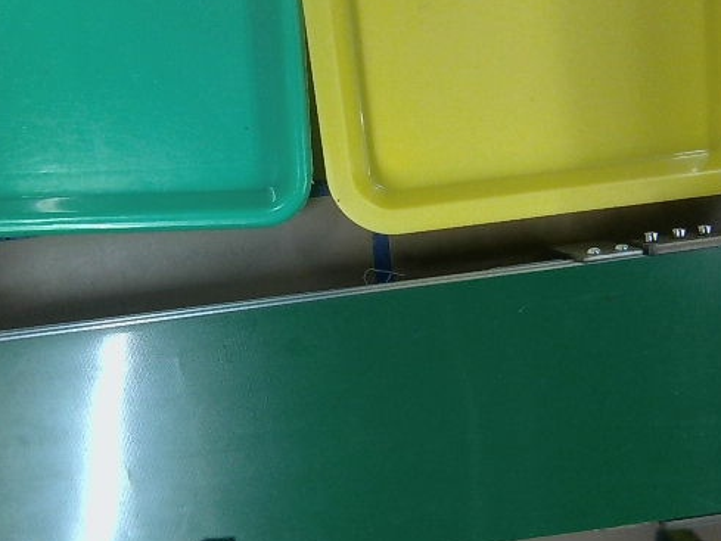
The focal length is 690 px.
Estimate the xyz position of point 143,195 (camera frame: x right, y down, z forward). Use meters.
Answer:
(-0.126, -0.044, 0.408)

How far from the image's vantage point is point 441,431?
36.5 centimetres

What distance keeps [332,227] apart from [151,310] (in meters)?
0.12

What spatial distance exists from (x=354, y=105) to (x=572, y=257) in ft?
0.48

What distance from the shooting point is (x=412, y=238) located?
1.367 feet

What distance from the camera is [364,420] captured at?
365mm

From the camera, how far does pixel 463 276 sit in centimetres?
36.3

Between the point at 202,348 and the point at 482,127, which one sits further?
the point at 482,127

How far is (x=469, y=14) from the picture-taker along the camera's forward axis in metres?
0.40

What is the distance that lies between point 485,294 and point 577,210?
8.1 centimetres

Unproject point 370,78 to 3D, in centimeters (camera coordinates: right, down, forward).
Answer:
(0.6, -11.0, 40.0)

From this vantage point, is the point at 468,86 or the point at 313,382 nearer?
the point at 313,382

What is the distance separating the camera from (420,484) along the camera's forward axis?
369 mm

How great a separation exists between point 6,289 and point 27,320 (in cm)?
2.2

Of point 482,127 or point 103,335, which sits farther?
point 482,127

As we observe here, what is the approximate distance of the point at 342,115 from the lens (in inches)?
14.90

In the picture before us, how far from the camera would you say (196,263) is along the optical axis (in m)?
0.42

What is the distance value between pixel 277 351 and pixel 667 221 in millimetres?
249

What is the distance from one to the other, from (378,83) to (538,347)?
176mm

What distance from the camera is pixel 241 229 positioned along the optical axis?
41.7cm

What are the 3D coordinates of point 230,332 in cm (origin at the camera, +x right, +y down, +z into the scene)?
(-6.7, 3.2, 35.8)
